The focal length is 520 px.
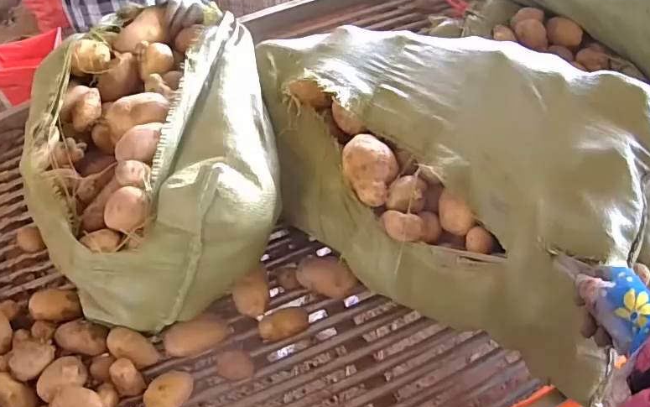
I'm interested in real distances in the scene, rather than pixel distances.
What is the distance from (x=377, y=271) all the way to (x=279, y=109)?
0.961 ft

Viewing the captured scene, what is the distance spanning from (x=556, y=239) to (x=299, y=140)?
391 mm

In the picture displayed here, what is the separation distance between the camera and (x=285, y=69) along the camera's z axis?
827mm

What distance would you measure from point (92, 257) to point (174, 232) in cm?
11.7

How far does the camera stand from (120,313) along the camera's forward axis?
2.260 feet

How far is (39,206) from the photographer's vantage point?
66.9 centimetres

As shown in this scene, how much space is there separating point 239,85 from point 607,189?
533 mm

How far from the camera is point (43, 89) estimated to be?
2.589 feet

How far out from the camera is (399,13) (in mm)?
1263

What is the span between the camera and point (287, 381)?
702 millimetres

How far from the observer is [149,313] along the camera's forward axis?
68.1 centimetres

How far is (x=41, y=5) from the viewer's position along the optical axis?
2673 mm

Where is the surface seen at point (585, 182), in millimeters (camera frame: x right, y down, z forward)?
(312, -25, 558)

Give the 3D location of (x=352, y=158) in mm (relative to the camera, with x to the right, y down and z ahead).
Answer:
(35, -57, 662)

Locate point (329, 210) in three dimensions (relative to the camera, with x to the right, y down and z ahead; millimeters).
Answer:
(7, 10, 731)

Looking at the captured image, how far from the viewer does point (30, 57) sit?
166.8 cm
